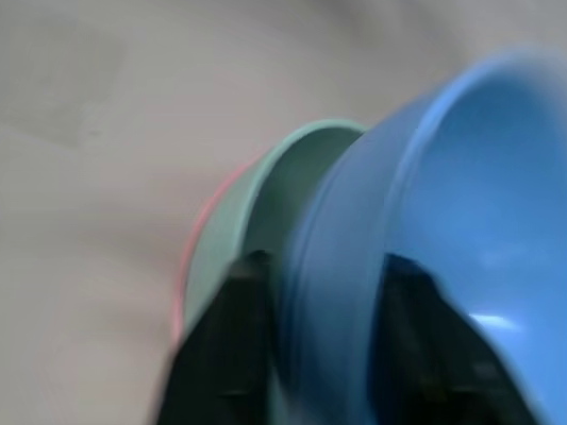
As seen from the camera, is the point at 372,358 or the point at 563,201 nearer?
the point at 372,358

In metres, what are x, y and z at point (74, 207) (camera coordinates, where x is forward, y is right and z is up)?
(0.172, -0.086, 0.002)

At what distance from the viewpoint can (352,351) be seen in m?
0.07

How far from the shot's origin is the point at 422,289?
0.232ft

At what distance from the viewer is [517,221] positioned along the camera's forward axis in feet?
0.50

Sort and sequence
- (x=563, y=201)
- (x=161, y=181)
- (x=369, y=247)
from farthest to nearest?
(x=161, y=181) > (x=563, y=201) > (x=369, y=247)

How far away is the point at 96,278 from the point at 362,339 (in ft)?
0.45

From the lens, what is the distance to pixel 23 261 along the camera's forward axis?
159mm

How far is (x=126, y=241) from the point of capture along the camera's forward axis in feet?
0.59

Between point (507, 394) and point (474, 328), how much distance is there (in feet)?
0.03

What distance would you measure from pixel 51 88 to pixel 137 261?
83 millimetres

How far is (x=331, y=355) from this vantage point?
0.07m

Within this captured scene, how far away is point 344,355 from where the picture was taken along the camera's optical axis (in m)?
0.07

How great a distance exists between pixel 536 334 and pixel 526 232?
40 mm

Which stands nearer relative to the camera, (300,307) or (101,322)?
(300,307)

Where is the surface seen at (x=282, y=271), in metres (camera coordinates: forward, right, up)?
(0.082, 0.000, -0.011)

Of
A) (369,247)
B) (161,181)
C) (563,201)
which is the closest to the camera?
(369,247)

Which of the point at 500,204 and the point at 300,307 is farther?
the point at 500,204

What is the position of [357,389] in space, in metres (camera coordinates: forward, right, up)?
(0.065, 0.012, -0.028)

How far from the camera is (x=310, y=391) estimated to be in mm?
71

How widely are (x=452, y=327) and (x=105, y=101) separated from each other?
0.576ft

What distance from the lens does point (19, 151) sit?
16.6 cm
